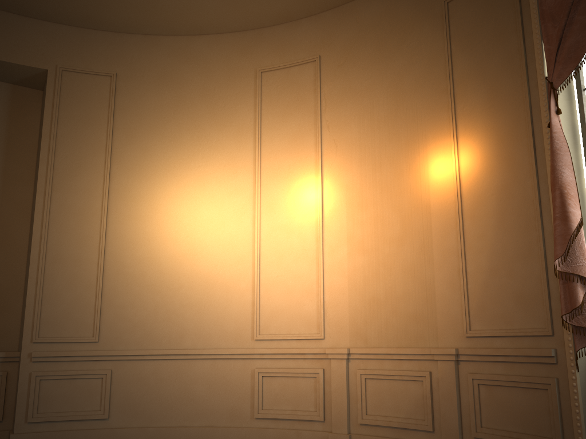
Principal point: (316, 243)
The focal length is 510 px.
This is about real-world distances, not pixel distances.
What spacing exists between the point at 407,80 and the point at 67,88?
3.46 m

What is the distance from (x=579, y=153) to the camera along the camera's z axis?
3446 mm

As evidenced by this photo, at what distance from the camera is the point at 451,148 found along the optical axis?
4.09 meters

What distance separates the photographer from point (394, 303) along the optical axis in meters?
4.28

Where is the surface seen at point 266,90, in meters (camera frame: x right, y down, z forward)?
(-0.52, -1.60, 5.30)

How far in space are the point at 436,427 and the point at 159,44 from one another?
15.6ft

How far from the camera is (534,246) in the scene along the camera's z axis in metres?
3.41

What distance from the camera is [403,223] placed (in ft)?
14.2

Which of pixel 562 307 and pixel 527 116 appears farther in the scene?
pixel 527 116

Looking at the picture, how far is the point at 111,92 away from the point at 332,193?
2.62 m

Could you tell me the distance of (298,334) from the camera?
4694 mm

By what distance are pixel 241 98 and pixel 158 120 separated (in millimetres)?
911

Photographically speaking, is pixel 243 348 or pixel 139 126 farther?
pixel 139 126

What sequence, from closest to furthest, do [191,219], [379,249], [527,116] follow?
1. [527,116]
2. [379,249]
3. [191,219]

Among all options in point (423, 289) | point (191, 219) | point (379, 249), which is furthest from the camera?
point (191, 219)

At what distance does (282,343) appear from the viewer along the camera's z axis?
475 centimetres

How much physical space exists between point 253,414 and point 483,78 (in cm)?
351

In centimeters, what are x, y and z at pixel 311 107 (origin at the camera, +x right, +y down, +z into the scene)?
(-5, -136, 507)

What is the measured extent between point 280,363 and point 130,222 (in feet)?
6.84

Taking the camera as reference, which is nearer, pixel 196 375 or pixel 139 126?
pixel 196 375

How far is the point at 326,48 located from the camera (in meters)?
5.11

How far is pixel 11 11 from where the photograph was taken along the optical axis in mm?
5121

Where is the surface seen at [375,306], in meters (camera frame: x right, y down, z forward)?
(0.51, 0.55, 4.38)
